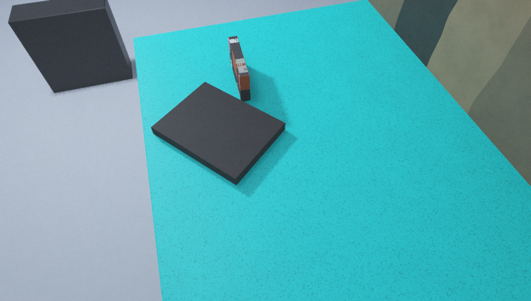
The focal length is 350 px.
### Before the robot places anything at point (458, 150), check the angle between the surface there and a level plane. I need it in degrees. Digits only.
0

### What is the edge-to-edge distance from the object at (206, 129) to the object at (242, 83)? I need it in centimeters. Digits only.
1.2

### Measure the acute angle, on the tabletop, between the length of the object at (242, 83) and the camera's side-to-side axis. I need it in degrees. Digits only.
77

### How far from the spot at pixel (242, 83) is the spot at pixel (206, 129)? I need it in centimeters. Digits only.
13.0

